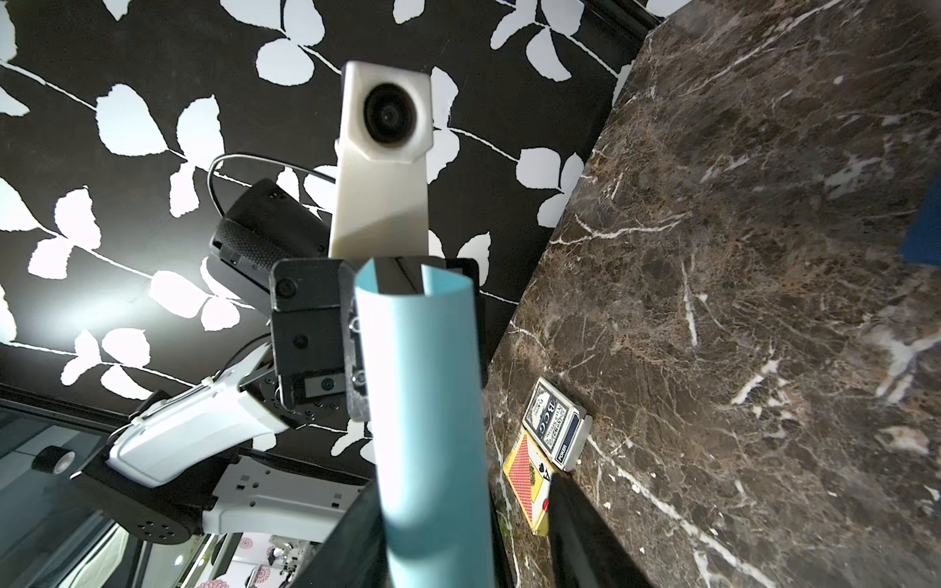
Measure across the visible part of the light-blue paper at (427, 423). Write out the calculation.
Actual size ≈ 2.4 cm
Edges: (370, 429), (482, 419)
Apparent size = √((482 − 370)² + (429 − 419)²) = 112 px
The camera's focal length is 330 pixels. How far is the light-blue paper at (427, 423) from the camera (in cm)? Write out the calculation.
Depth = focal length × actual size / apparent size = 330 × 2.4 / 112 = 7.1 cm
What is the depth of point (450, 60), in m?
0.559
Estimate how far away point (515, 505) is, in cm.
43.5
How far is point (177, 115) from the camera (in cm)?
52.8
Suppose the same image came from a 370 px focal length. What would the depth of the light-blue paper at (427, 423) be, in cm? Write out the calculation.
Depth = focal length × actual size / apparent size = 370 × 2.4 / 112 = 7.9 cm
